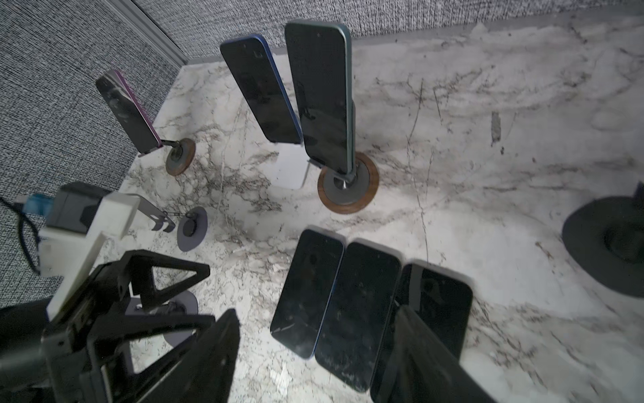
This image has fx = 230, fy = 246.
Is the blue-edged phone at [247, 55] within a radius of 20 cm around the gripper fingertips? Reply YES or NO. -> NO
To line the hand up with the teal phone at [318, 42], how far left or right, and how far up or down? Use a full sentence. -> The sideways and vertical offset from the gripper's axis to the teal phone at [318, 42] is 0.8 cm right and 10.7 cm up.
How much farther forward along the gripper's axis is the teal phone at [318, 42] than the fingertips? Use a full sentence. -> For the fingertips to be even with the teal phone at [318, 42], the arm must advance 15.7 cm.
